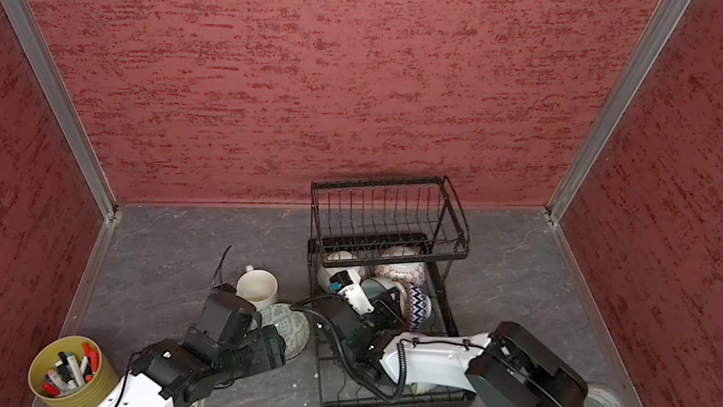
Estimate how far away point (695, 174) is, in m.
0.829
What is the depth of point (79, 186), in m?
1.139
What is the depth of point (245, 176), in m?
1.191
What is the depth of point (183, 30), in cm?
90.5
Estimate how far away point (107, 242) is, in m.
1.193
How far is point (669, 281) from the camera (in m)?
0.883
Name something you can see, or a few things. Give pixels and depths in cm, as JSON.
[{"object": "blue triangle pattern bowl", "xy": [409, 274], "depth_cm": 102.6}, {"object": "black wire dish rack", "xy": [377, 220], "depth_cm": 94.0}, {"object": "white ceramic mug", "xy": [258, 286], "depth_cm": 99.9}, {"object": "grey tape roll", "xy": [598, 405], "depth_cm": 90.3}]
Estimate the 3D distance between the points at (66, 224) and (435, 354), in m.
0.891
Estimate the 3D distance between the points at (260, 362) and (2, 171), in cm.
59.0
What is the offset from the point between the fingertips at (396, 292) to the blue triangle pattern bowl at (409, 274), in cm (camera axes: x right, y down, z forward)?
4.5, -3.1, 10.0
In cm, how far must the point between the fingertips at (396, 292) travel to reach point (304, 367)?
24.2
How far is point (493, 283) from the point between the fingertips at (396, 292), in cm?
30.7
